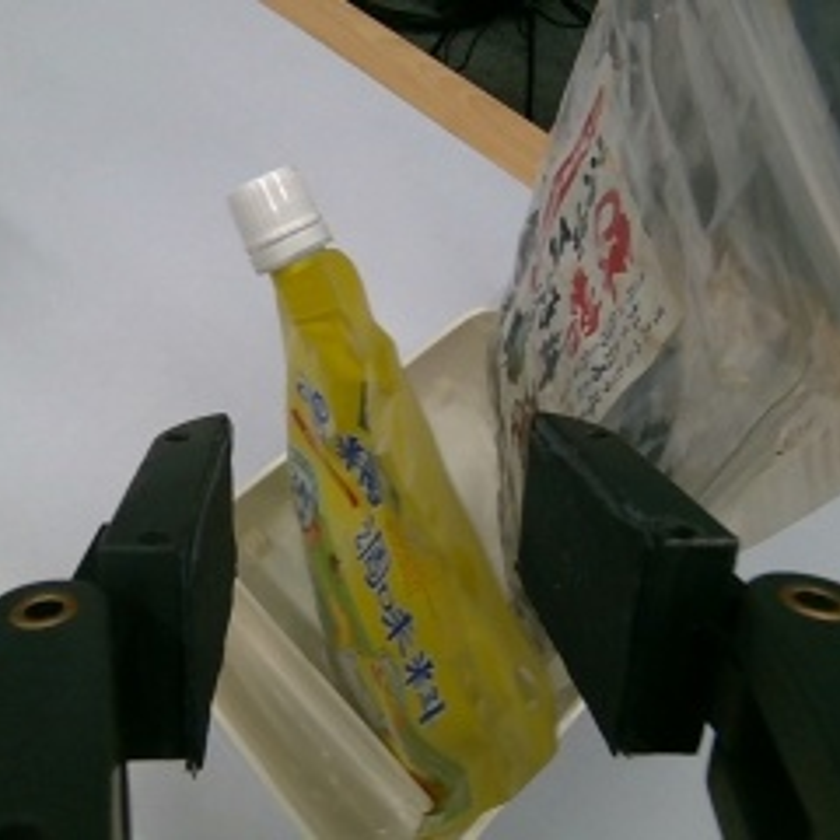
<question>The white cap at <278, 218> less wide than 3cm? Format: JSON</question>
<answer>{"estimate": true}</answer>
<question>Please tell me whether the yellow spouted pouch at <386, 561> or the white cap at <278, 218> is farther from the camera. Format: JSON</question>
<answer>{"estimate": "yellow spouted pouch"}</answer>
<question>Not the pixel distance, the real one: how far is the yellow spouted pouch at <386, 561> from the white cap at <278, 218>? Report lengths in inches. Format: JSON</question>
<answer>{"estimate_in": 3.8}</answer>
